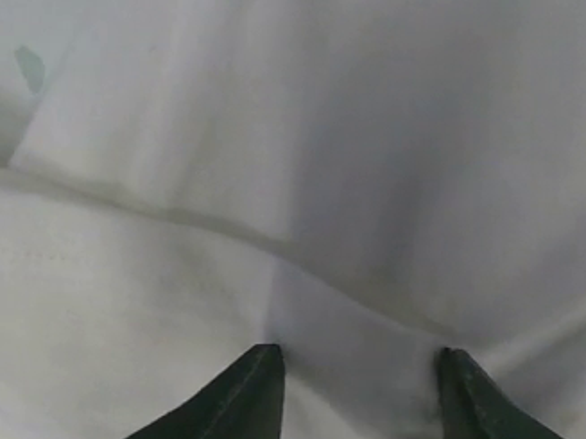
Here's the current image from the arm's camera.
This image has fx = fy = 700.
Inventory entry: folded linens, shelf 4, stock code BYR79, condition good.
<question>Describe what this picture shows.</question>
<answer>Two dark gripper fingertips reach in from the bottom edge over pale, softly creased fabric with a fold running across it.</answer>
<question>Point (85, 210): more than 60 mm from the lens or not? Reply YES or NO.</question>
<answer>YES.</answer>
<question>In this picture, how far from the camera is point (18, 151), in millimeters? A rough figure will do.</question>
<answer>146 mm.</answer>
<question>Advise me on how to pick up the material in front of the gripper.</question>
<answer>Pinch a raised fold gently between the fingertips and lift slowly so it doesn't slip or snag.</answer>
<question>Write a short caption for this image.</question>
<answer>Gripper poised over pale, rumpled fabric</answer>
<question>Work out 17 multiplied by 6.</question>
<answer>102</answer>
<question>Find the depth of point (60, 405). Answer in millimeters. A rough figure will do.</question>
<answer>160 mm.</answer>
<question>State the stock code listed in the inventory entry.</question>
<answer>The stock code is BYR79.</answer>
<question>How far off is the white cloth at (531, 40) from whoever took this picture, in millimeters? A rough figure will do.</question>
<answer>107 mm.</answer>
